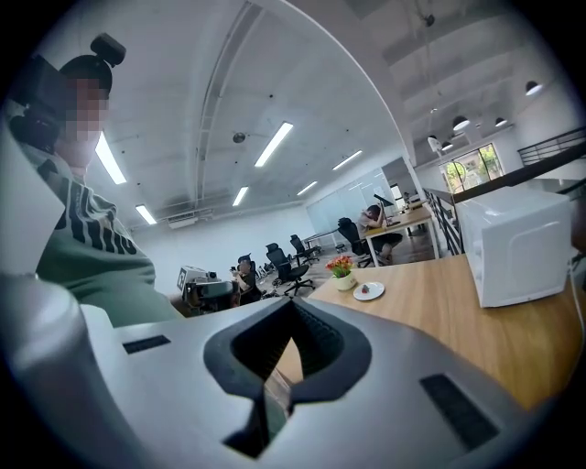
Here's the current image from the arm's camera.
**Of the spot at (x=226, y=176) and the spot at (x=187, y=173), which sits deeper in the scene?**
spot at (x=226, y=176)

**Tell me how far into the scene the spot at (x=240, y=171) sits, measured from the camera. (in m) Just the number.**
3.99

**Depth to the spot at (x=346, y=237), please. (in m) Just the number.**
2.69

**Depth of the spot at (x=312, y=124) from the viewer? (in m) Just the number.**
3.04

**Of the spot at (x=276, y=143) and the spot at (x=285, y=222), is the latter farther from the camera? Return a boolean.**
true

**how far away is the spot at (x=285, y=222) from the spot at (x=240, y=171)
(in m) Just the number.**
3.05

